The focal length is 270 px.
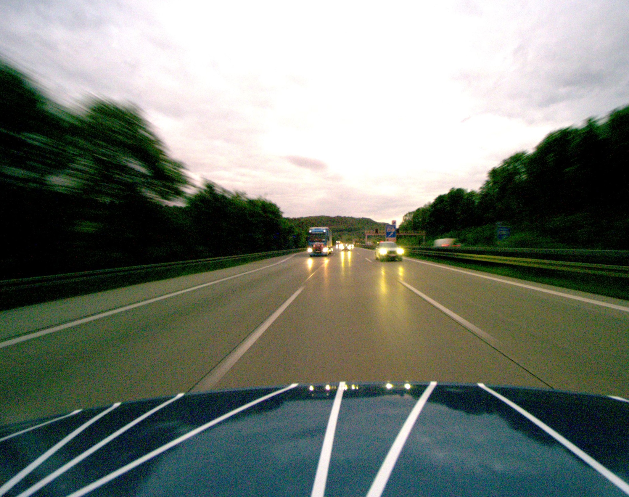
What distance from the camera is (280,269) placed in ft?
62.4

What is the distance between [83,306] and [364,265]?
1507 cm

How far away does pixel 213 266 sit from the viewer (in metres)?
19.7

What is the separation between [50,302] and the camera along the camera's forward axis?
30.6ft

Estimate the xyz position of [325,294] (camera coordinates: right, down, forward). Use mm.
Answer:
(387, 1531, 8914)

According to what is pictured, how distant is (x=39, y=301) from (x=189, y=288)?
4053mm

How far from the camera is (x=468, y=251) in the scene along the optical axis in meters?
16.1

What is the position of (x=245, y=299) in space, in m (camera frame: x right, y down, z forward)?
(-2.12, 1.59, 8.75)

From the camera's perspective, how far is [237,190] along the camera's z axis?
3990 centimetres

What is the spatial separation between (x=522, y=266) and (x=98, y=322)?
551 inches

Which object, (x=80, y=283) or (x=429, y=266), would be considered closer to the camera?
(x=80, y=283)

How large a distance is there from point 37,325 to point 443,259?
2099cm

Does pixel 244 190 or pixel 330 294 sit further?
pixel 244 190

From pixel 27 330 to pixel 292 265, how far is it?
15.8m

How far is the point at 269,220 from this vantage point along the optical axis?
156 ft

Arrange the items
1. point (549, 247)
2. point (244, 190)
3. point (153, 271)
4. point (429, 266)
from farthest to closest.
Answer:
point (244, 190) → point (429, 266) → point (153, 271) → point (549, 247)

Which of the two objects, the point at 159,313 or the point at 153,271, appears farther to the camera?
the point at 153,271

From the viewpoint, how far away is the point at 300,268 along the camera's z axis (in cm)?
1938

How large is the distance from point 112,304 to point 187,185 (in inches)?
715

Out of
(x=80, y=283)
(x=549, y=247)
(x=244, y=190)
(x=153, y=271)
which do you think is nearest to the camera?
(x=80, y=283)

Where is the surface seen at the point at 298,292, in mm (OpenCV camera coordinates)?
(-502, 1538, 9511)

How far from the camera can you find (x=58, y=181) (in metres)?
13.6

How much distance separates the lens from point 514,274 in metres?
10.5
